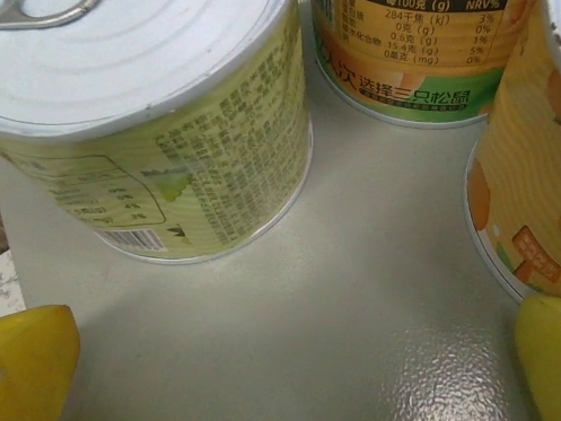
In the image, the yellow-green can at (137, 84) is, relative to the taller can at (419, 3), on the left.
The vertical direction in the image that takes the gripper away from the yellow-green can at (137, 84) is down.
